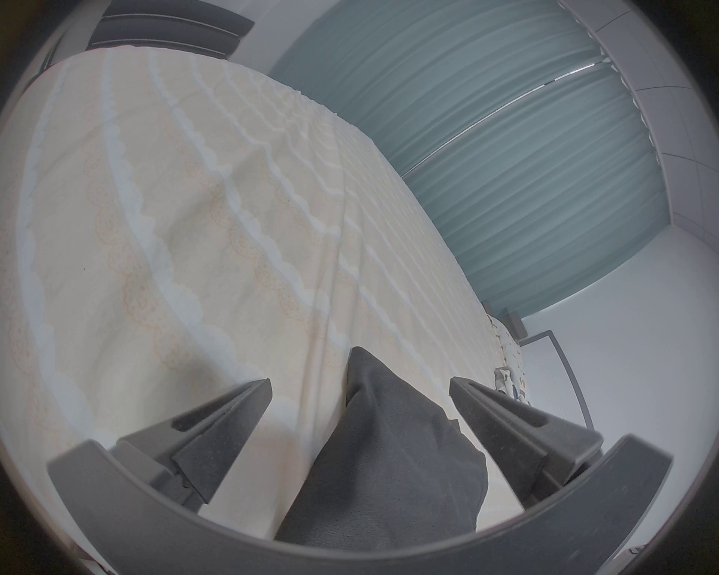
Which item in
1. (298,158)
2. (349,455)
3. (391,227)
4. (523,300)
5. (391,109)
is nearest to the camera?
(349,455)

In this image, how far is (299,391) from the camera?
109 millimetres

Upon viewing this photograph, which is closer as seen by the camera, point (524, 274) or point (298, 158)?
point (298, 158)

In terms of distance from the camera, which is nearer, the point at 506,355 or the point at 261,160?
the point at 261,160

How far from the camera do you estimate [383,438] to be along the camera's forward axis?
0.105 m

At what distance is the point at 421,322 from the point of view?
0.294 meters

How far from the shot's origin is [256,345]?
0.339ft

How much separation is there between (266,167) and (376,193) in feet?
1.059

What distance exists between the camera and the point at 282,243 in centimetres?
15.4

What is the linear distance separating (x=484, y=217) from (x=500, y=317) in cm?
98.6

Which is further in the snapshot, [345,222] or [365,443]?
[345,222]

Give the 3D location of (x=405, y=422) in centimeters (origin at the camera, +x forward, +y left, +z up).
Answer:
(13.1, -3.7, -10.5)

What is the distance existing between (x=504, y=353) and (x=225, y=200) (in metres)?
1.449

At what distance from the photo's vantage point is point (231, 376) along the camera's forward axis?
0.278ft

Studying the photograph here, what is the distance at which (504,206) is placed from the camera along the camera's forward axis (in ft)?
3.883

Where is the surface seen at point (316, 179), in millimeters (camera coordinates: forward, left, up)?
(241, 57, 147)

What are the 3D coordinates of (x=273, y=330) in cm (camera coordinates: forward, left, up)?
(11.6, 5.5, -2.7)

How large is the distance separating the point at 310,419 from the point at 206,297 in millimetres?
94

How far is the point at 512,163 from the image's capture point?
101.3 cm

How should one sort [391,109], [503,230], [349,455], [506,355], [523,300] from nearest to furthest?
[349,455]
[506,355]
[391,109]
[503,230]
[523,300]

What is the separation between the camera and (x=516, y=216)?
3.878ft

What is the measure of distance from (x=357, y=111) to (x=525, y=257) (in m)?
1.784

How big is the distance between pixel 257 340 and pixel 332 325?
0.203 feet
